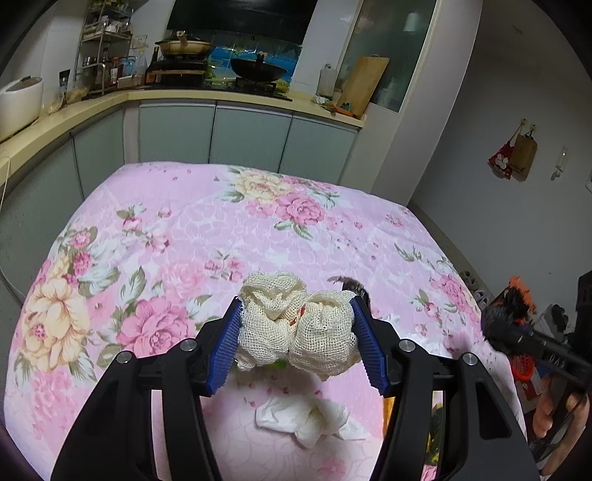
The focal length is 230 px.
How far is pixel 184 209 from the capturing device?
281mm

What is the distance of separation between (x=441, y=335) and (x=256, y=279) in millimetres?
267

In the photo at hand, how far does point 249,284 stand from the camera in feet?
0.37

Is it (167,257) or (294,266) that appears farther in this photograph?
(294,266)

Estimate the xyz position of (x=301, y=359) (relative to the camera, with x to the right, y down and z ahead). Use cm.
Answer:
(0.3, 5.5, 10.1)

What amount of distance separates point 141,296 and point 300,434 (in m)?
0.18

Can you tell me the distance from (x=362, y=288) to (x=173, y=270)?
194 mm

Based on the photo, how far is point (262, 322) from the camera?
4.07 inches

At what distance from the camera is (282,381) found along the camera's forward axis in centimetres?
16.5

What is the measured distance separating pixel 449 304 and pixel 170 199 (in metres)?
0.44

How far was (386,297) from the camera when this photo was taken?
26.7 centimetres

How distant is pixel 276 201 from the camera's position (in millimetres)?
350

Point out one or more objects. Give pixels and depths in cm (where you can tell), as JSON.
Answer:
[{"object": "white tissue", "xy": [307, 418], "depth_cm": 12.8}, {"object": "flowered pink tablecloth", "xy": [177, 236], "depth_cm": 24.5}, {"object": "cream mesh wad", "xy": [292, 325]}]

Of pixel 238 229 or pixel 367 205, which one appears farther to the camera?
pixel 367 205

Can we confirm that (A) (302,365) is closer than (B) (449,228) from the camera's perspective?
Yes

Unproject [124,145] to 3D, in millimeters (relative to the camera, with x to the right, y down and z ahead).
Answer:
(-803, -474, 772)

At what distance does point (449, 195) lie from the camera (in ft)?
6.23

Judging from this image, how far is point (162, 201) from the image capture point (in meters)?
0.28
